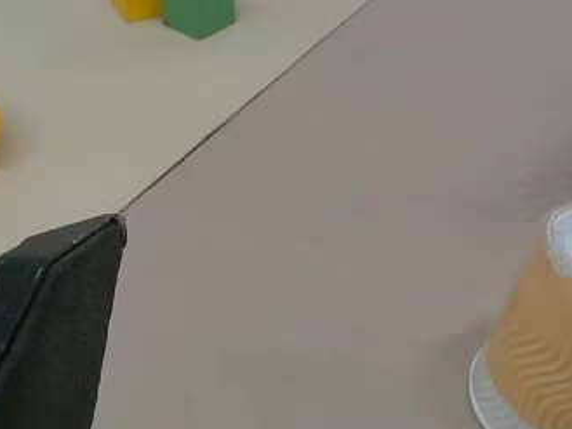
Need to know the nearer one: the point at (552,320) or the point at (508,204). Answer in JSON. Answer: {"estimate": "point at (552,320)"}
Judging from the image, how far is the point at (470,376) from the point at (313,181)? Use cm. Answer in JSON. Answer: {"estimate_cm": 14.6}
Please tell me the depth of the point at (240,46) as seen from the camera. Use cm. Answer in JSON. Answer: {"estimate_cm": 50.9}
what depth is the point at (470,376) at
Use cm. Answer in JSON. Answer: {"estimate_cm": 28.4}
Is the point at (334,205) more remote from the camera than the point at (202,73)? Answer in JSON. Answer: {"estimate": false}
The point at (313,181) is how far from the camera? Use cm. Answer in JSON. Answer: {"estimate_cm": 38.6}
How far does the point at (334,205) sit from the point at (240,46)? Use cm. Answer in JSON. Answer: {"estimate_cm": 19.3}
